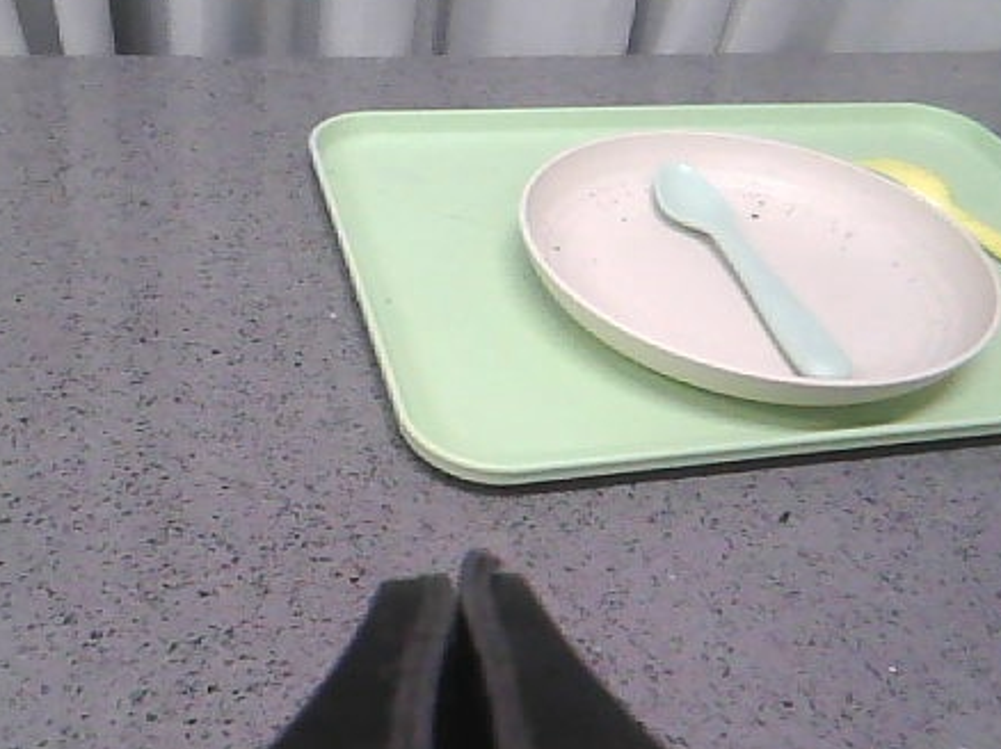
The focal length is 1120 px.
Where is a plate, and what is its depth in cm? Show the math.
Position in the image: (903, 291)
Edge pixels: (521, 222), (998, 317)
Size in the image = sqrt((998 - 521)^2 + (317 - 222)^2) = 486 px
Physical size ≈ 19.1 cm
Depth = focal length * physical size / size in the image = 1120 * 19.1 / 486 = 44.0 cm
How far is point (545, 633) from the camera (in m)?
0.102
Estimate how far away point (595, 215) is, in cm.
51.5
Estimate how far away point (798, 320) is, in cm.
45.0
